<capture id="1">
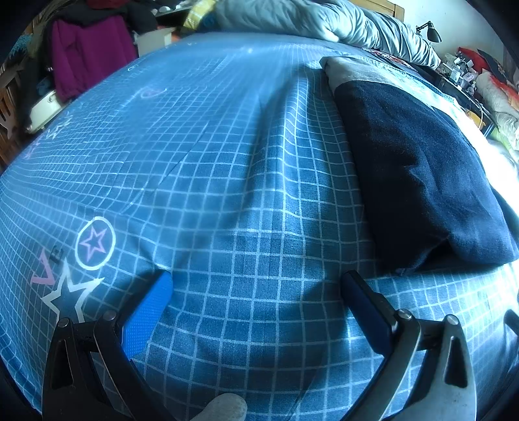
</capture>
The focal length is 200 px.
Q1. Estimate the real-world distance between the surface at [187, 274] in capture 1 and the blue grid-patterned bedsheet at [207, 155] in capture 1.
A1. roughly 9.4 centimetres

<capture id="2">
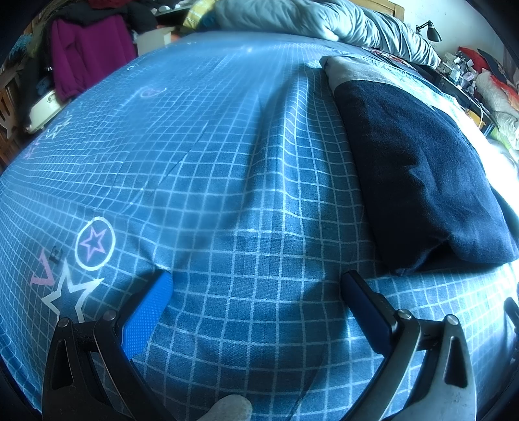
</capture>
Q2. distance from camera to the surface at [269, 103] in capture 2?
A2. roughly 19.1 centimetres

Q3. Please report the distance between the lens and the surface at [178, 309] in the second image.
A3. roughly 9.7 centimetres

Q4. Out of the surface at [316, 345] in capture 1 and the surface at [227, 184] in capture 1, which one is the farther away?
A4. the surface at [227, 184] in capture 1

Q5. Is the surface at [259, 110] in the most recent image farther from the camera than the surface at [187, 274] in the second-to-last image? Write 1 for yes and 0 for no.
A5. 1

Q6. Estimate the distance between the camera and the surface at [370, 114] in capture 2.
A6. roughly 14.1 centimetres

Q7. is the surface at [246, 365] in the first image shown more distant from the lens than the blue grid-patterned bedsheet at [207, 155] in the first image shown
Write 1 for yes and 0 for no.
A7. 0

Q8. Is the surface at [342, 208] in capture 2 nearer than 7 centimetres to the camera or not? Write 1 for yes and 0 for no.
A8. 0

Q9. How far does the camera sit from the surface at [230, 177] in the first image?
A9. roughly 14.1 centimetres

